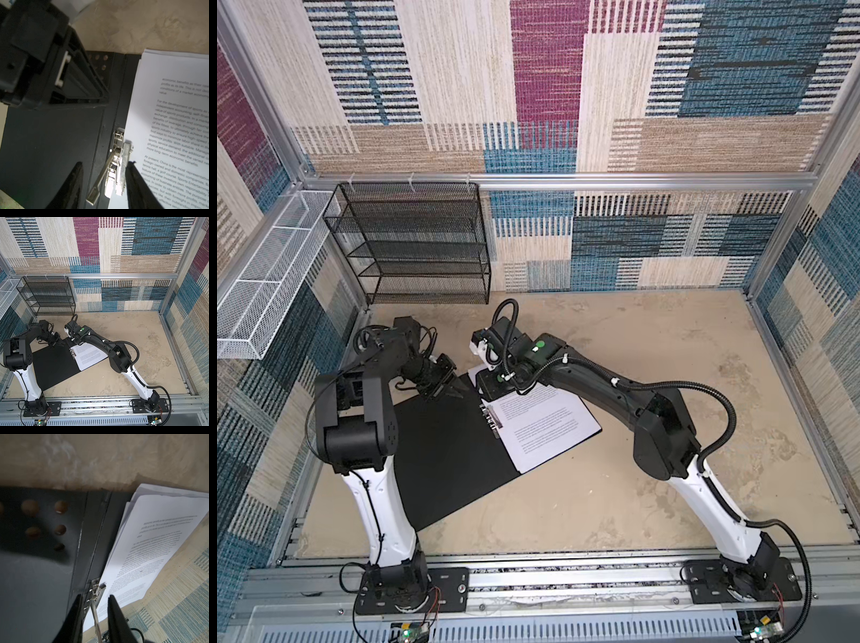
Using depth, how far is pixel (122,181) from the metal clip bar seen at (120,154)?
Options: 0.08m | 0.04m | 0.37m | 0.17m

0.04m

Estimate the real-world distance between pixel (107,180) and pixel (159,111).
Options: 0.60m | 0.13m | 0.27m

0.13m

Pixel (117,82) to pixel (189,181), how far?
Options: 0.03m | 0.07m | 0.16m

0.16m

What is the distance between the camera and the metal clip bar seen at (120,154)?
Options: 0.18m | 0.32m

0.18m

